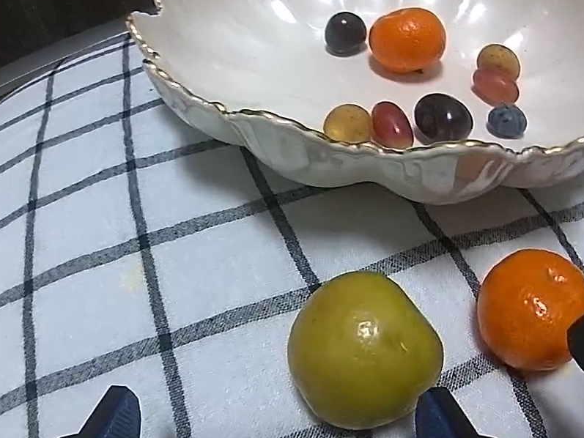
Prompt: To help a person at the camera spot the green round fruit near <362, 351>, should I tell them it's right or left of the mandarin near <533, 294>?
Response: left

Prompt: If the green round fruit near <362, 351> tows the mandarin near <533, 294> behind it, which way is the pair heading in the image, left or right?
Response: left

